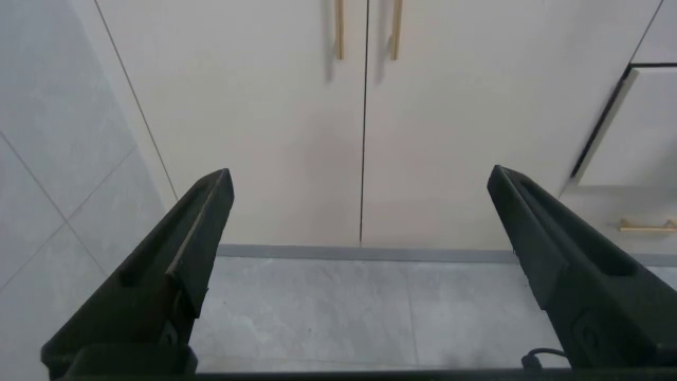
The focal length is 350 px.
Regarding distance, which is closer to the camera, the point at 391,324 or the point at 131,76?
the point at 131,76

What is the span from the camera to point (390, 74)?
55.1 cm

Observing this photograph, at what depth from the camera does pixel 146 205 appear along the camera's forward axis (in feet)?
2.217

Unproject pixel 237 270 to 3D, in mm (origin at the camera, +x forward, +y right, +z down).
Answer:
(914, -269, 204)

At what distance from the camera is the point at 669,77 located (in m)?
0.548

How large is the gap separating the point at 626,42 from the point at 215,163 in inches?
28.50

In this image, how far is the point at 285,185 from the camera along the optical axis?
0.715 metres

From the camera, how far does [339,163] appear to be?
675mm

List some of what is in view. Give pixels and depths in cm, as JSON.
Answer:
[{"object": "doors", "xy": [465, 127], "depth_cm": 61.5}]

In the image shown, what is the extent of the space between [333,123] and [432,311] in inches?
20.74

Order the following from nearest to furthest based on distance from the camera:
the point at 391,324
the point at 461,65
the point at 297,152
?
1. the point at 461,65
2. the point at 297,152
3. the point at 391,324

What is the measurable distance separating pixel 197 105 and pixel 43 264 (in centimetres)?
32.2

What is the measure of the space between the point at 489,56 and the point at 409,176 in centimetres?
26.0

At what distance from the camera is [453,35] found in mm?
509

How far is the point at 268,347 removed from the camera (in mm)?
778

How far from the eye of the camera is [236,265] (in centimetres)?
92.6

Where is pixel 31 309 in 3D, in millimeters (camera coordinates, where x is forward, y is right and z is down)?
(416, -379, 143)

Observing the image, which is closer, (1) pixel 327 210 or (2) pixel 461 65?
(2) pixel 461 65
